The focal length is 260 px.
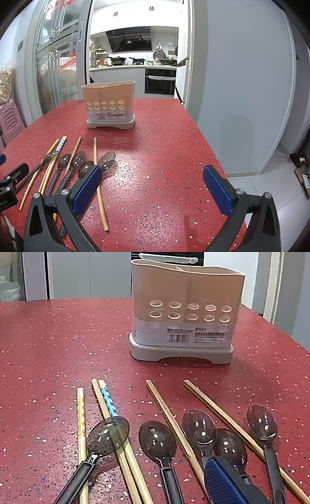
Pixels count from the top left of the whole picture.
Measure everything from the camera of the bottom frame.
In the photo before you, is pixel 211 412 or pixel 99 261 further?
pixel 99 261

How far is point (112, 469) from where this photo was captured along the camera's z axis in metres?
0.193

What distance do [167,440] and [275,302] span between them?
55.5cm

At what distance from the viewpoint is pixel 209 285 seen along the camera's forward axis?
312 mm

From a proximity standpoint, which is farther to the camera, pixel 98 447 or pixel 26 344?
pixel 26 344

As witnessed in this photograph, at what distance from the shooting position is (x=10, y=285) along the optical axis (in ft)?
2.528

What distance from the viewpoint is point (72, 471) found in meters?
0.186

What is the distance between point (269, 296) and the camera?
0.636 metres

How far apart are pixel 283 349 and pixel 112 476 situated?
41.3 cm

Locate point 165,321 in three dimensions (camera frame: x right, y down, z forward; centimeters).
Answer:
(1.5, -7.3, 33.6)

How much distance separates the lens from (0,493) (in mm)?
153

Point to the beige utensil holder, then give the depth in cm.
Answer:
(186, 313), 33.1 cm

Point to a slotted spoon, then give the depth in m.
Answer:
(69, 498), 0.155 m

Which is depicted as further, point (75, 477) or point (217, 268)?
point (217, 268)

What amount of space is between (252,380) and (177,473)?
199 millimetres

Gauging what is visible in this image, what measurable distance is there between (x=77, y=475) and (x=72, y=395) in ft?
0.393

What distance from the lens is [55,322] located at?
0.482m

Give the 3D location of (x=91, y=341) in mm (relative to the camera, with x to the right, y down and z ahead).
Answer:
(-101, -58, 405)

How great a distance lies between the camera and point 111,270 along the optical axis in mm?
1947
